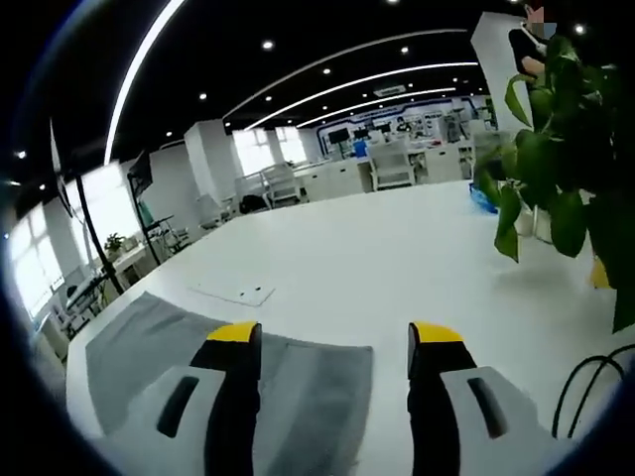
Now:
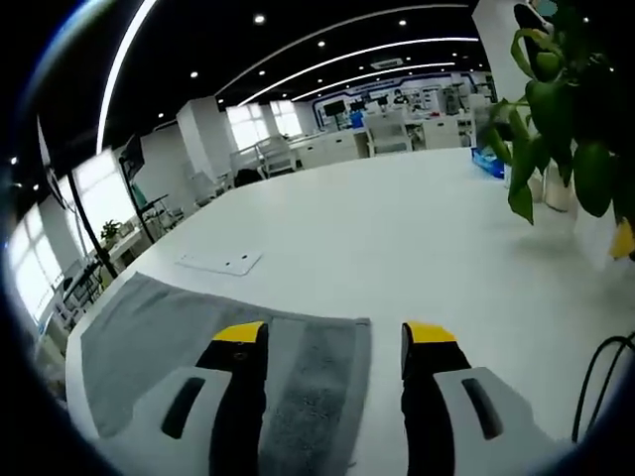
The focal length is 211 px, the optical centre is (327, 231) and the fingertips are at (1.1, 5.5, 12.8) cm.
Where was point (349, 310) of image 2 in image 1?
[355, 340]
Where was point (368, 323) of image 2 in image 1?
[371, 350]
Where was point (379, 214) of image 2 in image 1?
[382, 252]
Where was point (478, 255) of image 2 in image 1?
[468, 289]
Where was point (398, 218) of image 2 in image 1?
[399, 256]
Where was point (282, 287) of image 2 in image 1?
[295, 318]
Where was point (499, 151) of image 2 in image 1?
[490, 194]
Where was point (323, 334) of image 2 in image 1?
[332, 358]
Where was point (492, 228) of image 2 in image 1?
[484, 262]
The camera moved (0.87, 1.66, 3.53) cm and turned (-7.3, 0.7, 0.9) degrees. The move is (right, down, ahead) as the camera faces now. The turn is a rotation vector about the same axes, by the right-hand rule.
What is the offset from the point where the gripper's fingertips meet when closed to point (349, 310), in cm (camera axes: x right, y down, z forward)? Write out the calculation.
In image 1: (355, 340)
Lens distortion: small
With the camera's turn undone = (355, 340) rotated by (7.3, -0.7, -0.9) degrees = (352, 307)
Parallax in x = 352 - 349 = 3 px, too small to triangulate
Depth ≈ 18.6 cm
Right of the camera ≈ 2.0 cm
Down from the camera ≈ 7.4 cm
Offset = (right, down, depth) - fingertips = (2.0, 7.4, 18.6) - (1.1, 5.5, 12.8) = (0.9, 1.9, 5.8) cm
If I closed now, would that point be between the fingertips? no
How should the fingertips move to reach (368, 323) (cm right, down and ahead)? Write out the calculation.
In image 1: (371, 350)
Lens distortion: too large to triangulate
Depth ≈ 16.8 cm
Right of the camera ≈ 3.5 cm
Down from the camera ≈ 7.9 cm
Offset = (right, down, depth) - fingertips = (3.5, 7.9, 16.8) - (1.1, 5.5, 12.8) = (2.4, 2.4, 4.0) cm
If I closed now, would that point be between the fingertips? no
